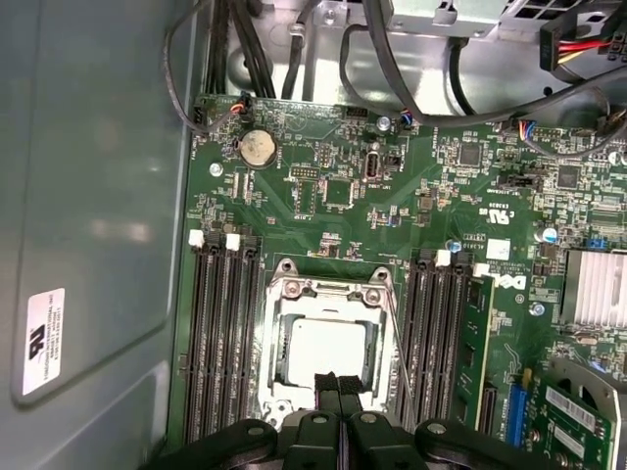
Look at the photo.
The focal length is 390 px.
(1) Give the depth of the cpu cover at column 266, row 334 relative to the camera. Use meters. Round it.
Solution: 0.23m.
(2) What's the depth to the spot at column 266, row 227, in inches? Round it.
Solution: 9in.
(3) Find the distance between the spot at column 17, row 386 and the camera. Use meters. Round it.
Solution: 0.11m.
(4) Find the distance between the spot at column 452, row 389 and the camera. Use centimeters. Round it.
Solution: 23cm.
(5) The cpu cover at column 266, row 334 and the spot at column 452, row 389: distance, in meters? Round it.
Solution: 0.11m.
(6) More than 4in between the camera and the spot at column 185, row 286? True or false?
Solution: True.
